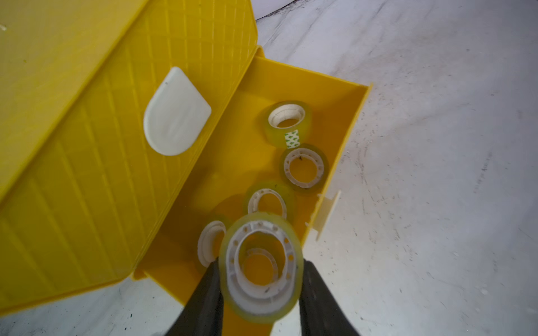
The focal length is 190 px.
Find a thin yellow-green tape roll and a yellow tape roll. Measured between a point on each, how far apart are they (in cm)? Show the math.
Thin yellow-green tape roll: at (273, 188), depth ≈ 15.9 cm
Yellow tape roll: at (286, 135), depth ≈ 17.1 cm
Difference in the image plane ≈ 4.5 cm
Depth difference = 17.1 - 15.9 = 1.2 cm
Straight-line distance = √(difference in the image plane² + depth difference²) = √(4.5² + 1.2²) = 4.7 cm
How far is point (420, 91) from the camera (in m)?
0.270
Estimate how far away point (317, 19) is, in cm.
35.2
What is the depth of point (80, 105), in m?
0.071
